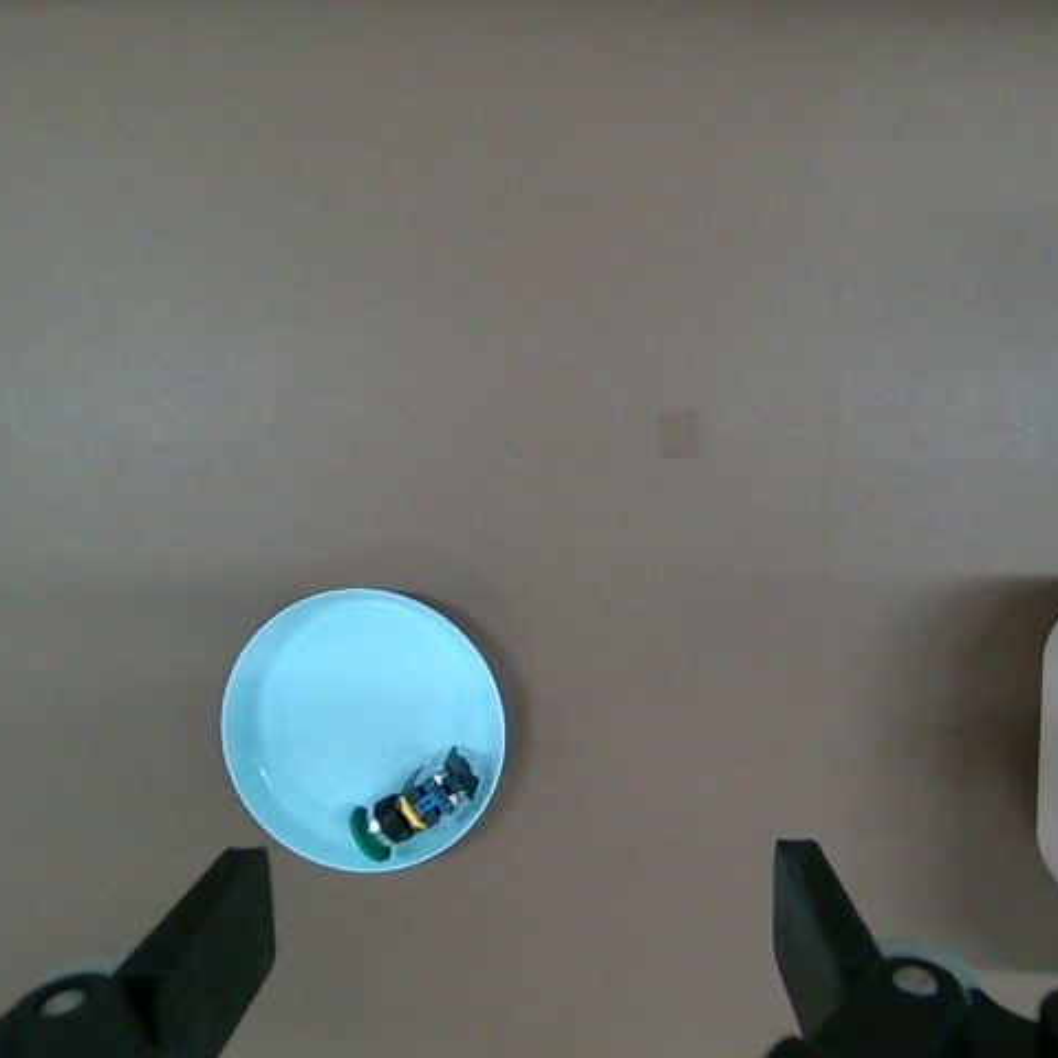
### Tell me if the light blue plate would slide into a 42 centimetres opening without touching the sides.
Yes.

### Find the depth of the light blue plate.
56.0 centimetres.

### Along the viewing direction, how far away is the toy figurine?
52.6 centimetres.

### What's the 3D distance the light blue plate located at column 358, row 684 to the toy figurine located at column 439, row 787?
8.9 centimetres.

